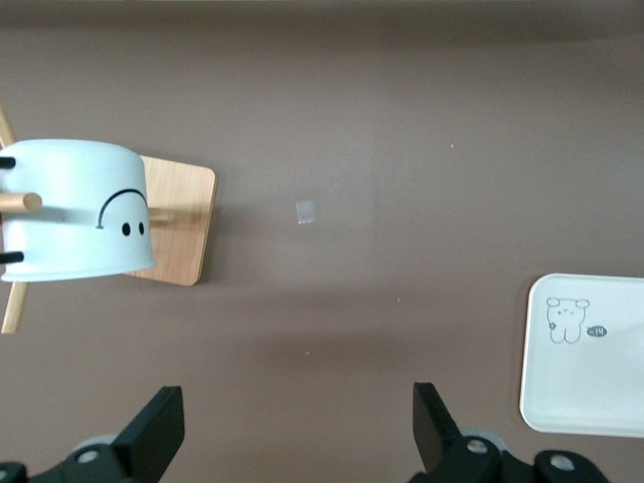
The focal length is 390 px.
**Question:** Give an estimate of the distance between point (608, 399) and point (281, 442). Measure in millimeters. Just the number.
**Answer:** 462

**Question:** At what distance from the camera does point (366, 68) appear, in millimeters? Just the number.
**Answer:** 522

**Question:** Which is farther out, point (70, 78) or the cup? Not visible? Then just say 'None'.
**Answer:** point (70, 78)

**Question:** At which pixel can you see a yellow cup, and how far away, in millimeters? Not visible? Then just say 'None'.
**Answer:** None

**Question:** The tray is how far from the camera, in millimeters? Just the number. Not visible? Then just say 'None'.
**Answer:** 538

